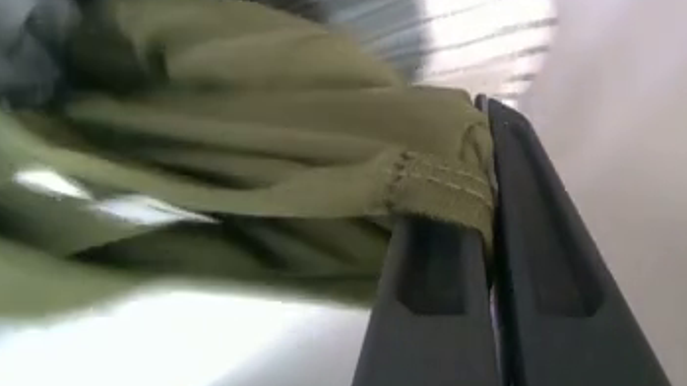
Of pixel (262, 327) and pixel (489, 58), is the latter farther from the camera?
Nope
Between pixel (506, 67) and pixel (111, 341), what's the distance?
23.5 inches
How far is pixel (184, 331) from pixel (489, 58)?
21.6 inches
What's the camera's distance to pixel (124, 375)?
33.8 inches
